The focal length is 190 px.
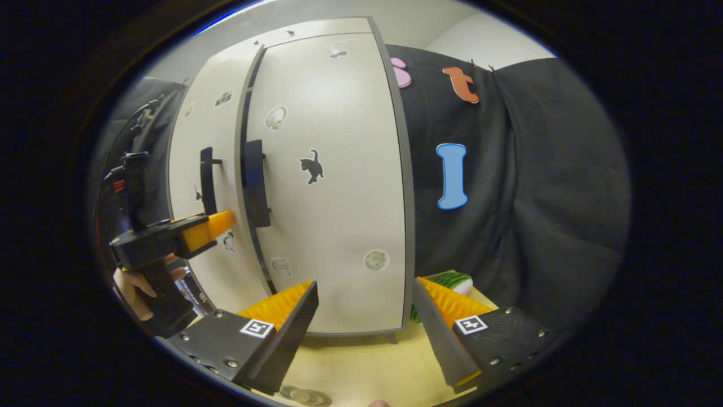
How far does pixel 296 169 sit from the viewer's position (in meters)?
0.261

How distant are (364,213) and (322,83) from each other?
263 millimetres

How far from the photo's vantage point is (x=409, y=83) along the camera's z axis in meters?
0.559

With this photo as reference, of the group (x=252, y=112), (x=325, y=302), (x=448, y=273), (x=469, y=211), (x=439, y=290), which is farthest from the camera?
(x=469, y=211)

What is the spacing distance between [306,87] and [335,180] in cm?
19.9

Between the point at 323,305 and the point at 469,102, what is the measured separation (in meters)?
1.004

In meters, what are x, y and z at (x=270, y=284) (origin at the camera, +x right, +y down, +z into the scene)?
(-0.183, 0.173, 0.296)

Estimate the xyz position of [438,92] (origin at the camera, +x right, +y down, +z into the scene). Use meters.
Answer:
(0.328, -0.563, 0.573)

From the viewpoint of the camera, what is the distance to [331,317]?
322 mm

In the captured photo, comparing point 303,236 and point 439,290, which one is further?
point 303,236

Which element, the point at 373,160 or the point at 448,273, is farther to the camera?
the point at 448,273

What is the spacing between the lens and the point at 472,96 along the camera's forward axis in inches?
22.62

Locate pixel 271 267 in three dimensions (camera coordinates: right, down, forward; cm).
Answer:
(-17.0, 12.7, 29.1)

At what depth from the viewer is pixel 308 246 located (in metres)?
0.285

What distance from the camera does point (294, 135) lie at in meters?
0.251

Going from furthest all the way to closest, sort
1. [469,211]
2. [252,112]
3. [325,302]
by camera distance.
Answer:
[469,211] > [325,302] > [252,112]

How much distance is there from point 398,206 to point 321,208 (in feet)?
0.391

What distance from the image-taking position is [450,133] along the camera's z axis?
0.618 metres

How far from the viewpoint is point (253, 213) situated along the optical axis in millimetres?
235

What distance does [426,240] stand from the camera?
2.326 feet

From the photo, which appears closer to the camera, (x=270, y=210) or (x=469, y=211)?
(x=270, y=210)

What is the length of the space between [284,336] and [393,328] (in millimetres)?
392

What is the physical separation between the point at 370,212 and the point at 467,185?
0.594 m
